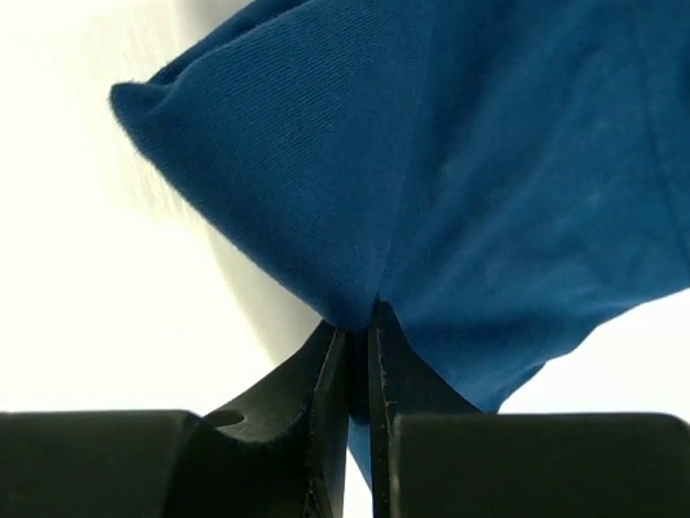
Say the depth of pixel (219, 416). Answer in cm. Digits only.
7.6
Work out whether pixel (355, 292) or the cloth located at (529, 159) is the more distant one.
cloth located at (529, 159)
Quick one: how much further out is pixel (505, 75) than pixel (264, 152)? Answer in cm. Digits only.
4.9
